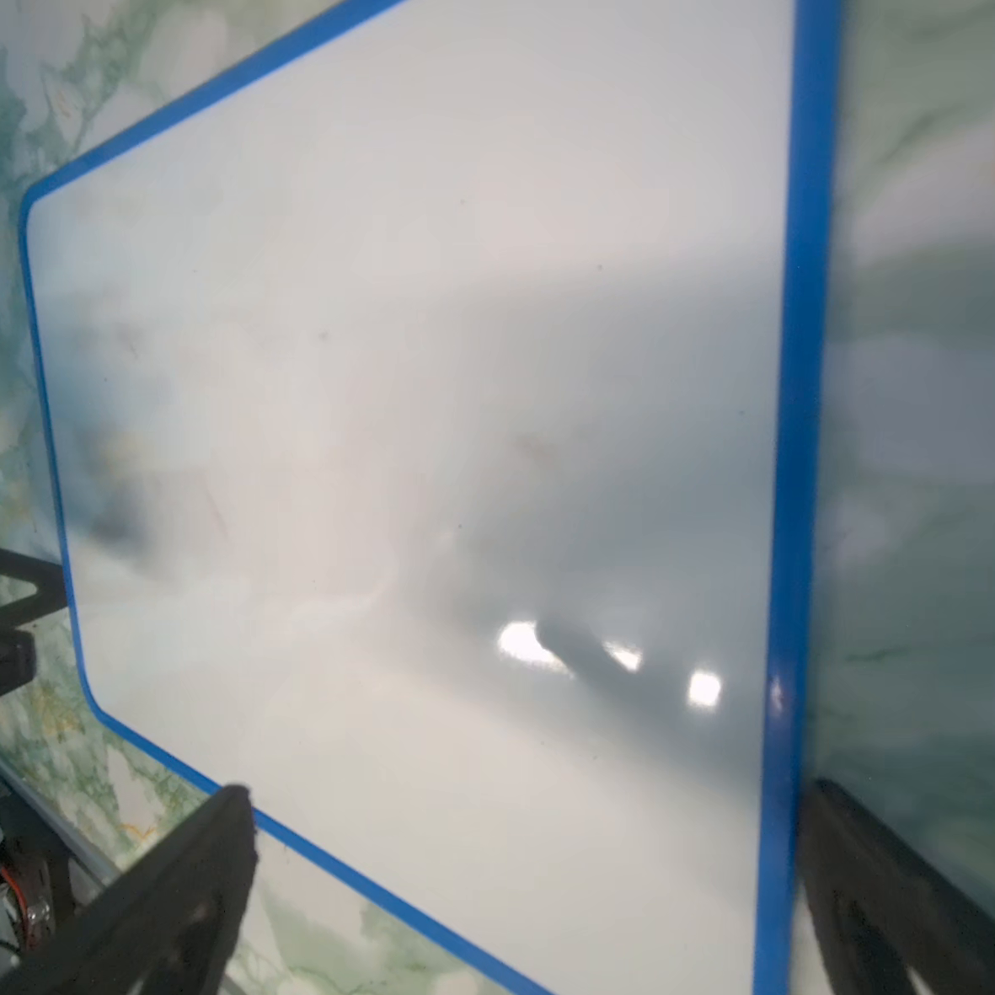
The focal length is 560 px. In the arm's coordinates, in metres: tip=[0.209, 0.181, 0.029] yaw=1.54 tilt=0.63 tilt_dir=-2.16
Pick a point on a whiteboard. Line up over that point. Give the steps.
Whiteboard: at (415, 439)
Spot straight below the gripper: (574, 743)
Error right in the picture ≈ -0.041 m
Error up in the picture ≈ 0.058 m
Picture right, in the arm's axes = (cos(yaw), sin(yaw)) = (cos(1.54), sin(1.54)) = (0.031, 1.000)
Picture up, in the arm's axes = (-sin(yaw), cos(yaw)) = (-1.000, 0.031)
Move = error right × picture right + error up × picture up = -0.041 × (0.031, 1.000) + 0.058 × (-1.000, 0.031) = (-0.059, -0.039) m
Goal = tip + move = (0.209, 0.181) + (-0.059, -0.039) = (0.150, 0.142) m
Distance to move = √((-0.059)² + (-0.039)²) = 0.071 m
Already lined up (within 0.02 m)? 0.071 ≥ 0.02, so no
